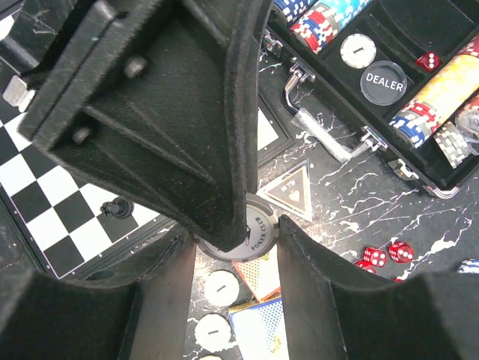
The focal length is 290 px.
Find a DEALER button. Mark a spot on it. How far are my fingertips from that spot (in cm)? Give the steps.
Where the fingertips would meet: pixel (236, 222), depth ~ 14.9 cm
DEALER button: pixel (383, 80), depth ~ 32.5 cm
Forward = object depth - fingertip depth = 32.5 - 14.9 = 17.6 cm
Right of the fingertips ~ 16.2 cm
Down from the fingertips ~ -13.4 cm
Total distance = sqrt(forward**2 + right**2 + down**2) = sqrt(17.6**2 + 16.2**2 + (-13.4)**2) = 27.4 cm
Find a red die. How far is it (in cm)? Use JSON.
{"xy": [375, 256], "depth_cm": 31.0}
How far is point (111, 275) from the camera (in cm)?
7.3
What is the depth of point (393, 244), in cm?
32.3
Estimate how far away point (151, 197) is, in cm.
10.6
